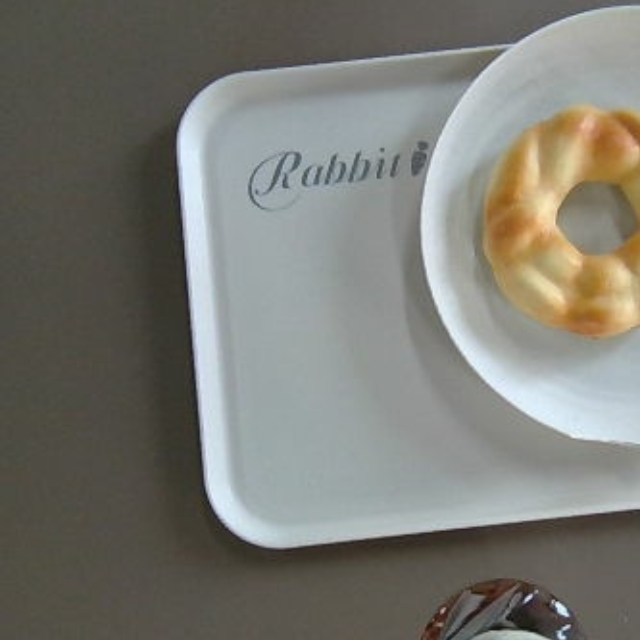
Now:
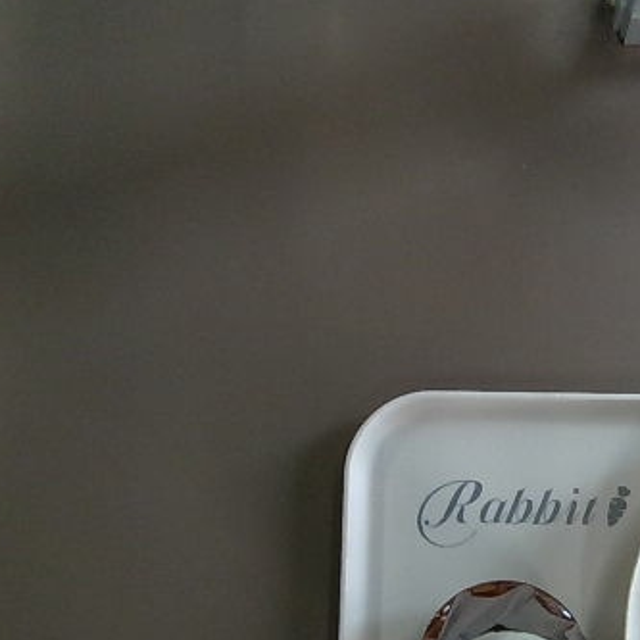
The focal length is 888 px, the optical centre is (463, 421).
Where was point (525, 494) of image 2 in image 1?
[339, 158]
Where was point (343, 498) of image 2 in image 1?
[181, 180]
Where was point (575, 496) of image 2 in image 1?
[382, 154]
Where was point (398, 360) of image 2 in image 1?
[217, 58]
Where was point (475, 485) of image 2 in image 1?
[295, 155]
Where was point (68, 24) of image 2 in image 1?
out of view
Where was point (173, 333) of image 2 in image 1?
[18, 58]
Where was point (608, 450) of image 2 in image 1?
[406, 112]
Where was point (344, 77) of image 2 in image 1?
out of view
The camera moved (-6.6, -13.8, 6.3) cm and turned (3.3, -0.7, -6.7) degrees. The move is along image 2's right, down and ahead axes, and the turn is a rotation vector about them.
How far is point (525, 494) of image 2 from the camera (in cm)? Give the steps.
Same point in image 1: (339, 158)
Lens distortion: small
Without the rotation = (339, 158) rotated by (-3.3, 0.7, 6.7) degrees = (380, 201)
Disparity in y = 201 − 494 = -293 px
Pixels from centre = 201 − 421 = -220 px
Depth = (focal length × move down − pixels from centre × move ahead) ÷ disparity = (888 × (-13.8) − (-220) × 6.3) ÷ (-293) = (-12254.4 − (-1386)) ÷ (-293) = -10868.4 ÷ (-293) = 37.1 cm
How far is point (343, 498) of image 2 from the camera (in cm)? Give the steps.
Same point in image 1: (181, 180)
Lens distortion: small
Without the rotation = (181, 180) rotated by (-3.3, 0.7, 6.7) degrees = (223, 205)
Disparity in y = 205 − 498 = -293 px
Pixels from centre = 205 − 421 = -216 px
Depth = (focal length × move down − pixels from centre × move ahead) ÷ disparity = (888 × (-13.8) − (-216) × 6.3) ÷ (-293) = (-12254.4 − (-1360.8)) ÷ (-293) = -10893.6 ÷ (-293) = 37.2 cm
